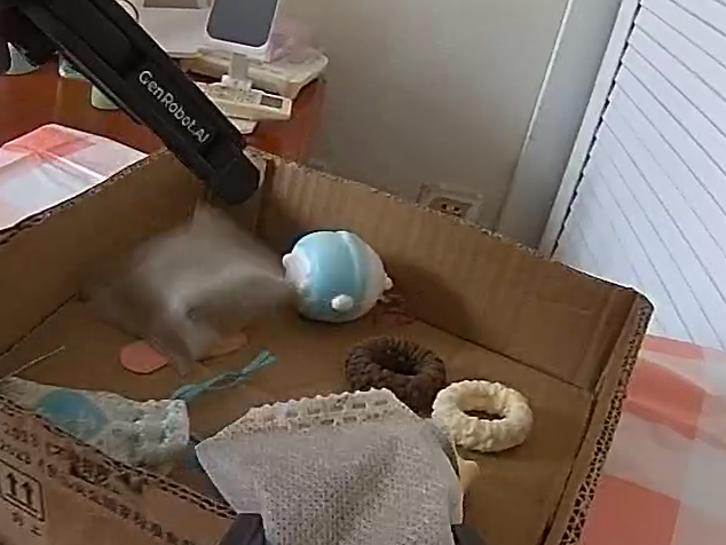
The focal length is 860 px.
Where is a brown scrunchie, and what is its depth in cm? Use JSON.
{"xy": [396, 365], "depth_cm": 41.0}
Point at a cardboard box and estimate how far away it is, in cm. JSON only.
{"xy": [1, 303], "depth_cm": 34.9}
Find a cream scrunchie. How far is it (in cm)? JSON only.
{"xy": [459, 407], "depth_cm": 39.1}
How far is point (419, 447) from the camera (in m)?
0.151
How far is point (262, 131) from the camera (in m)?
0.821
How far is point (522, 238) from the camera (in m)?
1.149
